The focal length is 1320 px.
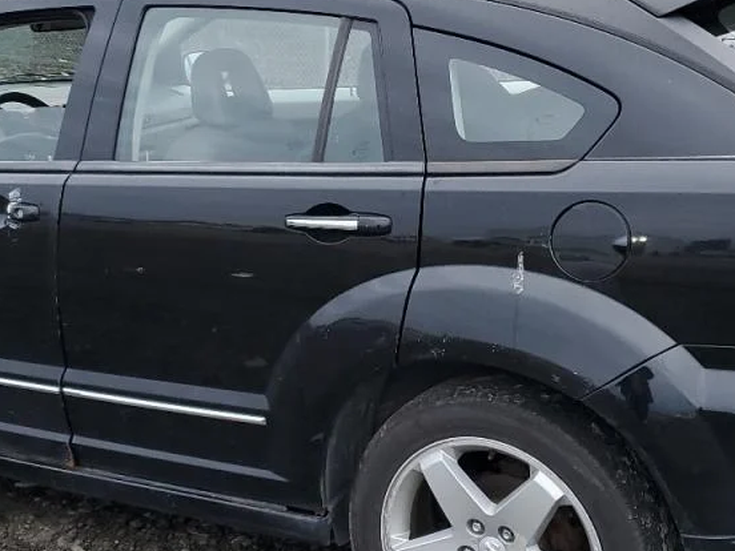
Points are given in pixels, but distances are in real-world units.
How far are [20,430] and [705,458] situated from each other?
1.95m

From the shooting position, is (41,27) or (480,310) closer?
(480,310)

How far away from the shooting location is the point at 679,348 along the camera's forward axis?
107 inches

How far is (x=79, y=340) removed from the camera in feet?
11.5

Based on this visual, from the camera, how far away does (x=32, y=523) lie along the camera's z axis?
404cm

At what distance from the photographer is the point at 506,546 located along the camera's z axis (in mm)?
2946

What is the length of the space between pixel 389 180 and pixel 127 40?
0.93 m

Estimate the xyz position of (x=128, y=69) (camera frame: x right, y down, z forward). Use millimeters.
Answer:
(-637, -546, 3516)

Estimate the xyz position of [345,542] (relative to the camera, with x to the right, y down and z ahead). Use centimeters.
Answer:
(-6, 67, 329)

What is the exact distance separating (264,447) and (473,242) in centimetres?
81

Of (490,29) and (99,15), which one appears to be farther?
(99,15)

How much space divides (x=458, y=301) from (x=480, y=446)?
331 mm

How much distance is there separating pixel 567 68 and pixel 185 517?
165 cm

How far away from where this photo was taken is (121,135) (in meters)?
3.48

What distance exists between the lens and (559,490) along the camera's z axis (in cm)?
285

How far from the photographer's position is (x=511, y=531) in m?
2.93

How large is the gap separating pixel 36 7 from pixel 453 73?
1329mm

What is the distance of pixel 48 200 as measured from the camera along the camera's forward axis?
3.51 metres

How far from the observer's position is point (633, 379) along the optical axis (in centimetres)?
273

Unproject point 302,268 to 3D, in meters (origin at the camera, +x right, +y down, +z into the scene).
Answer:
(-0.15, -0.02, 3.12)
